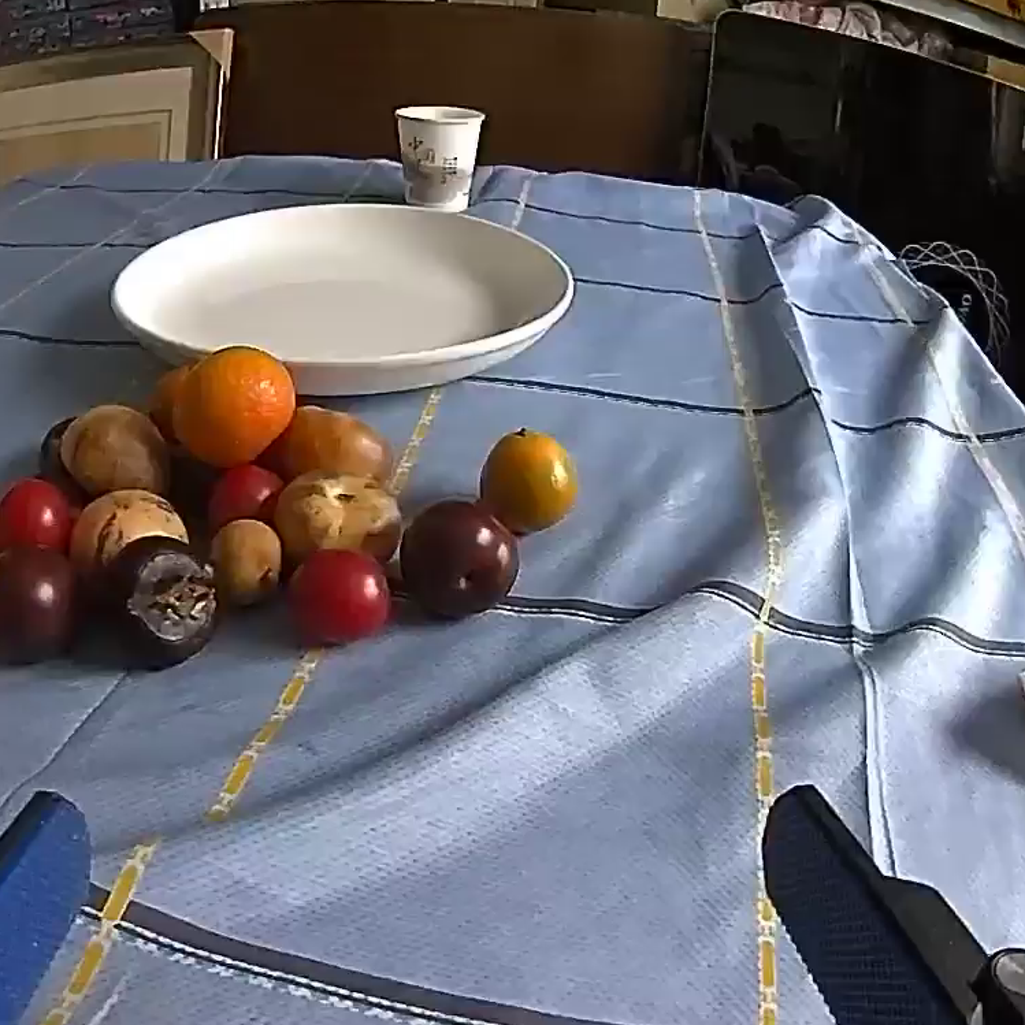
(1) Would `dist(the small red fruit at (337, 594)) > dist(the paper cup)` evaluate to true, with dist measured from the camera?
Solution: no
(2) Subtracting the camera distance of the paper cup from that of the small red fruit at (337, 594), is the result positive or negative?
Solution: negative
(3) Sorting detections by x ascending, would the small red fruit at (337, 594) come after or before an object sitting exactly at the image centre?
Solution: before
